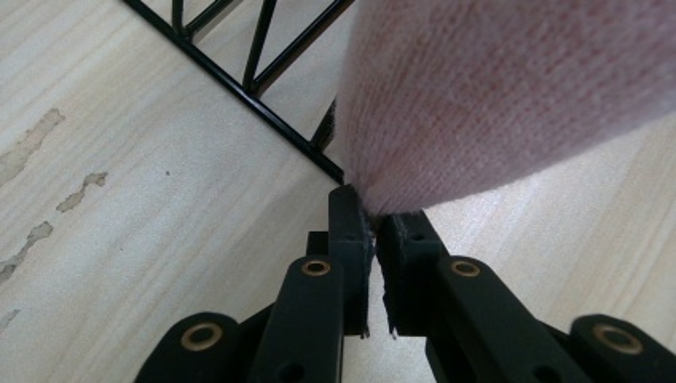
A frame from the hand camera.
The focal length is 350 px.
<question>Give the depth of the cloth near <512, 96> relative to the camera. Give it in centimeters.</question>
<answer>4.8 cm</answer>
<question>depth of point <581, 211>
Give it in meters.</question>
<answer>0.142 m</answer>
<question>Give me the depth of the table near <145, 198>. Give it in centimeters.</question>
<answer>12.0 cm</answer>
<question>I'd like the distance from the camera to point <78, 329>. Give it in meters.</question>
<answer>0.112 m</answer>
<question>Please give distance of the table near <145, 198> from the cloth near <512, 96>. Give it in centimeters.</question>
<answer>11.7 cm</answer>
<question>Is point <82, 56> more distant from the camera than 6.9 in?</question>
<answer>no</answer>
